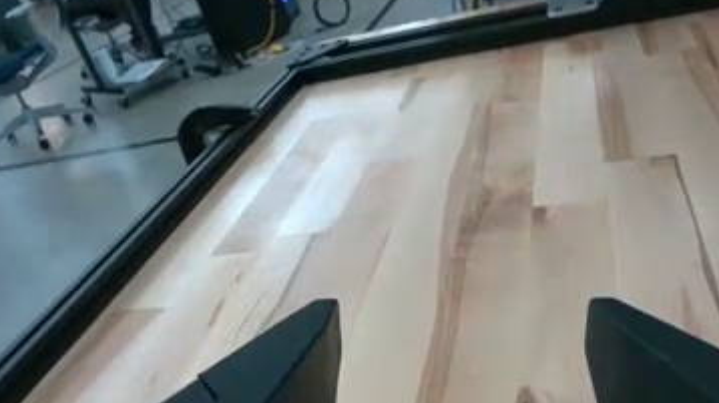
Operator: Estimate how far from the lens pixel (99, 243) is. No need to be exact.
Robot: About 2.7 m.
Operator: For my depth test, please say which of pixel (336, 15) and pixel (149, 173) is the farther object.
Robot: Pixel (336, 15).
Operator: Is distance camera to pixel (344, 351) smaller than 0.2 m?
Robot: No.
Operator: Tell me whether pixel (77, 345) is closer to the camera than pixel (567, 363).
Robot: No.
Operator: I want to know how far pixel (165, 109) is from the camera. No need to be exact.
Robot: About 4.0 m.
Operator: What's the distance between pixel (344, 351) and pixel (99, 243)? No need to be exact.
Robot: About 2.6 m.
